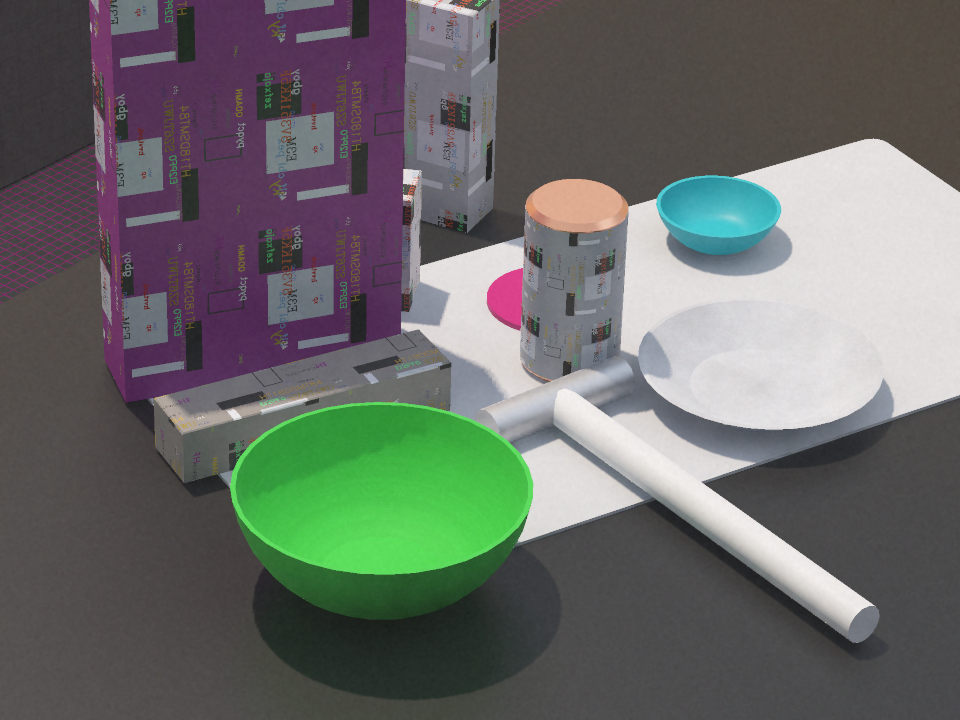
The box at (290,391) is at a depth of 2.00 m.
Between the surface at (80,50) and the surface at (453,428), the one more in the foreground is the surface at (453,428).
The camera is separated from the bowl at (381,506) by 1.94 m.
The range from the camera to the can at (572,277) is 2.04 m.
